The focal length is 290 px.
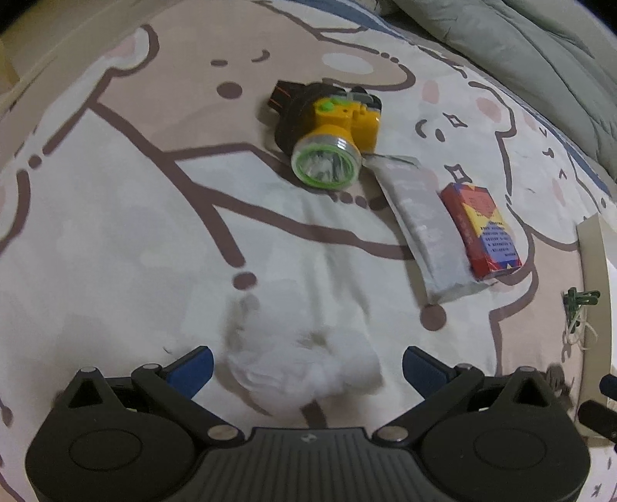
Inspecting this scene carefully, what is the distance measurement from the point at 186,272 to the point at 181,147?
0.10m

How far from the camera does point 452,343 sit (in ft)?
0.64

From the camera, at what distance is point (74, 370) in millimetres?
129

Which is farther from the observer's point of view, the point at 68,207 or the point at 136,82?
the point at 136,82

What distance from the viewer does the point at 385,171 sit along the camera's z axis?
21.4 cm

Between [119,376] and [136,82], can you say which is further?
[136,82]

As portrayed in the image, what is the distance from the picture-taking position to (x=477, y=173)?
268mm

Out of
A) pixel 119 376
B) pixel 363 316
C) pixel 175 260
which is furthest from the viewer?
pixel 363 316

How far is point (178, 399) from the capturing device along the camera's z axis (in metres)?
0.07

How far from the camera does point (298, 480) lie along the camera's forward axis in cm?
4.7

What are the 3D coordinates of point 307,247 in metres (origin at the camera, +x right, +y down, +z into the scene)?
(0.000, -0.024, 0.197)

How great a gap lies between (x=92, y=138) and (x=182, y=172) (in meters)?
0.09

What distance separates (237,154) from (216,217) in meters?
0.06

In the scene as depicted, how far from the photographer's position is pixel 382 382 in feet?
0.58

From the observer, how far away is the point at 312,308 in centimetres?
18.5

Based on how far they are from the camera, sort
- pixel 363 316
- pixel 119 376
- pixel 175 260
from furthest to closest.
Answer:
pixel 363 316
pixel 175 260
pixel 119 376

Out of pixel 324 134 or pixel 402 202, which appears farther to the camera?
pixel 402 202

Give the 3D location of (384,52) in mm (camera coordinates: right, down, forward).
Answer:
(107, -320, 297)

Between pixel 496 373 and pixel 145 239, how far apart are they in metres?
0.29

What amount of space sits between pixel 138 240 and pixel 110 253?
2.2 cm

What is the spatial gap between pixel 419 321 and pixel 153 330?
0.585 feet

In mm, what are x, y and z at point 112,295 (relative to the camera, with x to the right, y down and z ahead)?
(-121, 8, 149)

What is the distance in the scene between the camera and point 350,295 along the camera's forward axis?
0.19 metres
